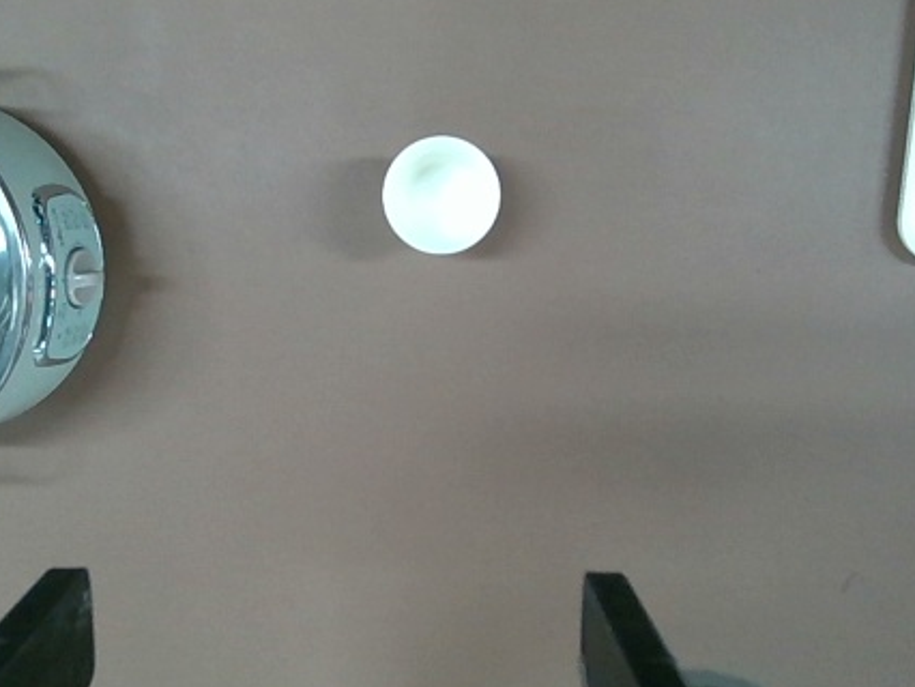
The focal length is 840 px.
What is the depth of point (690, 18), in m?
0.608
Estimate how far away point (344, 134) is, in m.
0.627
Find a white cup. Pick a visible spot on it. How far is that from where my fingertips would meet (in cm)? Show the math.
Where the fingertips would meet: at (336, 618), depth ~ 16.4 cm
White cup: at (441, 187), depth ~ 54.6 cm
Forward = object depth - fingertip depth = 54.6 - 16.4 = 38.2 cm
Right of the fingertips ~ 4.5 cm
Down from the fingertips ~ -13.8 cm
Total distance = sqrt(forward**2 + right**2 + down**2) = sqrt(38.2**2 + 4.5**2 + (-13.8)**2) = 40.9 cm
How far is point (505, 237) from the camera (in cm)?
63.0
